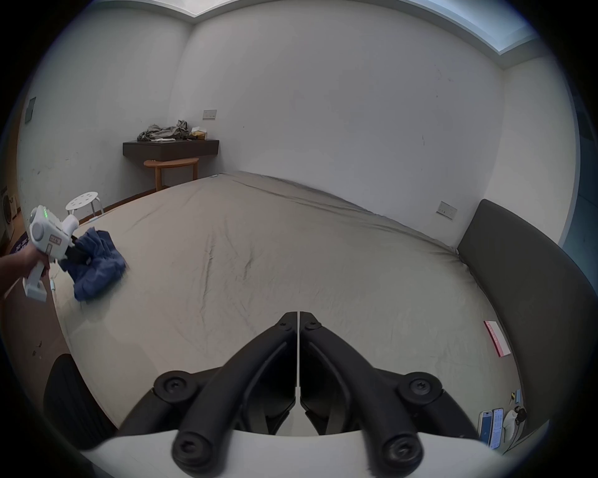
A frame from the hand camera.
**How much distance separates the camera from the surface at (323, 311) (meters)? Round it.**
approximately 0.41 meters

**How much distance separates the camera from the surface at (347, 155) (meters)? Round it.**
approximately 1.13 meters

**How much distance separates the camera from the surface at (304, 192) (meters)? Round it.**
approximately 1.21 meters

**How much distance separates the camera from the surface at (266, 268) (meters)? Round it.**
approximately 0.50 meters

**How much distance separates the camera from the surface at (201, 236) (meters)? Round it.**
approximately 0.54 meters

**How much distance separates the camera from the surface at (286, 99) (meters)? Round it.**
approximately 1.06 meters

